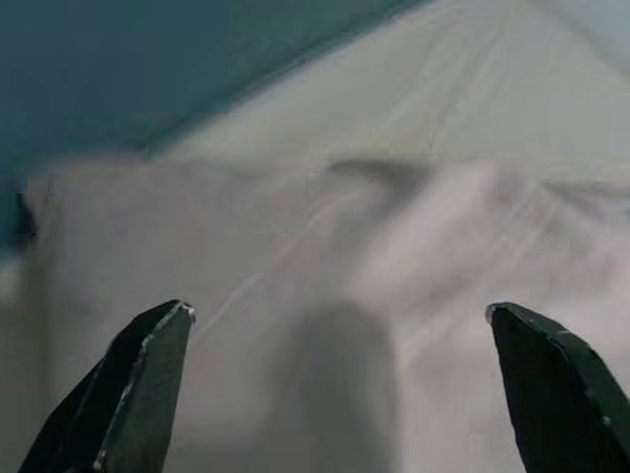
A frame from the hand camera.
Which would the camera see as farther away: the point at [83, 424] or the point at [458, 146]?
the point at [458, 146]
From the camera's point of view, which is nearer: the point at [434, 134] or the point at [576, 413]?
the point at [576, 413]
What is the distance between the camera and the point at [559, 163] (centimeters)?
about 43.7 cm
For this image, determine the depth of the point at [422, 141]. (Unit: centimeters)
about 39.5 cm
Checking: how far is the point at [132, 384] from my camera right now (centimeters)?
about 7.5 cm
